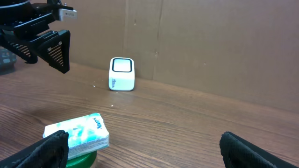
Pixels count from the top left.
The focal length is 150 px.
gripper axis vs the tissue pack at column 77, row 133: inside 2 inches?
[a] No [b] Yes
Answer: [a]
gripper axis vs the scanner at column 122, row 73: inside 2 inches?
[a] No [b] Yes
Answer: [a]
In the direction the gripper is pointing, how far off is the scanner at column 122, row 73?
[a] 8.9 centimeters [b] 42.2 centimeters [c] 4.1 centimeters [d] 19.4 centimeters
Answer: [b]
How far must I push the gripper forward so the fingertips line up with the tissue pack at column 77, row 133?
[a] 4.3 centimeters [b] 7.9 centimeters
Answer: [b]
